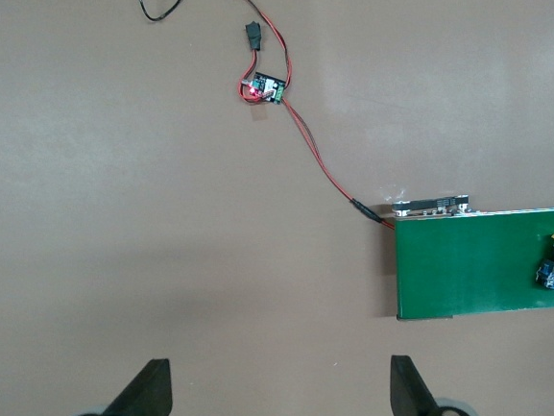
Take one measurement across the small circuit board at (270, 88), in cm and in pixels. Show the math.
True size ≈ 5.1 cm
Endpoints: (251, 82), (283, 93)
Size in pixels = √((283 - 251)² + (93 - 82)²) = 34 px
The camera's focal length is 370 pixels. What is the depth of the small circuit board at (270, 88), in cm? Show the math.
Distance = focal length · true size / size in pixels = 370 · 5.1 / 34 = 55.5 cm
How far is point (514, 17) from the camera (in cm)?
56.2
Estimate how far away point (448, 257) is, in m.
0.54
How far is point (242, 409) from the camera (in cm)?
64.9
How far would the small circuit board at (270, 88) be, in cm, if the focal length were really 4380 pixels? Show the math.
Distance = focal length · true size / size in pixels = 4380 · 5.1 / 34 = 657.0 cm
